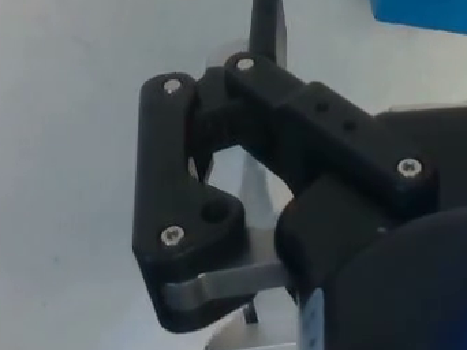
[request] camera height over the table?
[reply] 34.6 cm
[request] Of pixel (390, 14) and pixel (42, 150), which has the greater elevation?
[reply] Pixel (390, 14)
